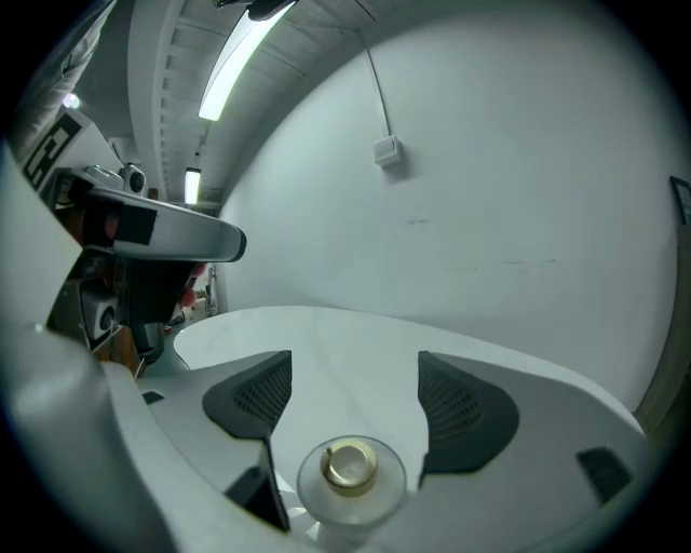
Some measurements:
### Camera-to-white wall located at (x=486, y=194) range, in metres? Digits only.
0.336

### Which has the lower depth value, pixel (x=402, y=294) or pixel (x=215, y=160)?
pixel (x=402, y=294)

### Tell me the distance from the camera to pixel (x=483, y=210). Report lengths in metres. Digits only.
0.349

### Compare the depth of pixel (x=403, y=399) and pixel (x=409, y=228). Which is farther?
pixel (x=409, y=228)

